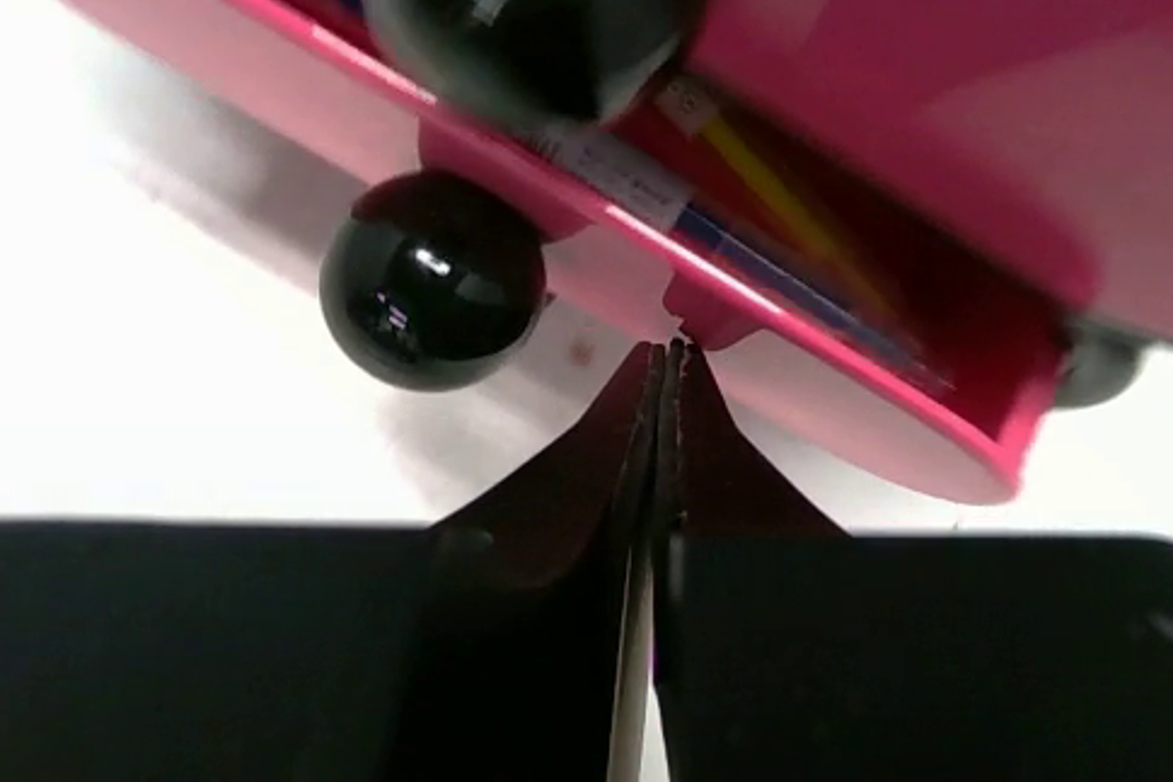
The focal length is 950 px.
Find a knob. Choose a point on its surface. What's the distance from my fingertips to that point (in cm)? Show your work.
Where the fingertips would meet: pixel (666, 369), depth ~ 14.9 cm
Knob: pixel (434, 267), depth ~ 13.4 cm
Forward = object depth - fingertip depth = 13.4 - 14.9 = -1.5 cm
Right of the fingertips ~ -3.2 cm
Down from the fingertips ~ -1.6 cm
Total distance = sqrt(forward**2 + right**2 + down**2) = sqrt((-1.5)**2 + (-3.2)**2 + (-1.6)**2) = 3.9 cm
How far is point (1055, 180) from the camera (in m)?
0.097
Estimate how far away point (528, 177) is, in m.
0.130
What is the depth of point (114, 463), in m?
0.199
